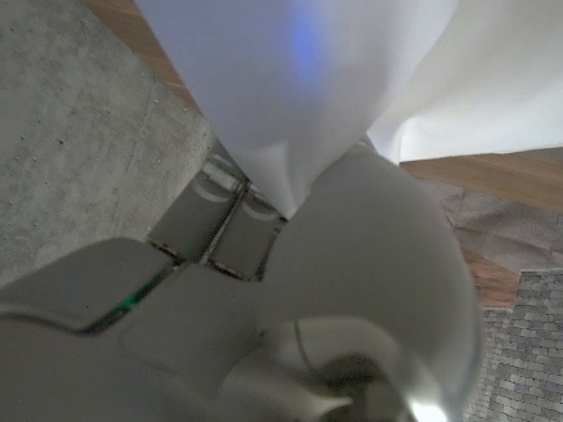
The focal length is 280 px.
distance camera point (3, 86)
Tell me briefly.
The estimated depth of point (3, 86) from the camera is 32.6cm.

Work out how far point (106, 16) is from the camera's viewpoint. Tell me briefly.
The z-distance from the camera to point (106, 16) is 38.1cm.

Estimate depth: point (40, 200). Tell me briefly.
Measured from the camera, point (40, 200) is 38.6cm away.

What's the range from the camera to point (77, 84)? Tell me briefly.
The z-distance from the camera to point (77, 84) is 39.4cm.

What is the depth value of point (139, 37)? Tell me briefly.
Looking through the camera, point (139, 37) is about 40.5cm away.

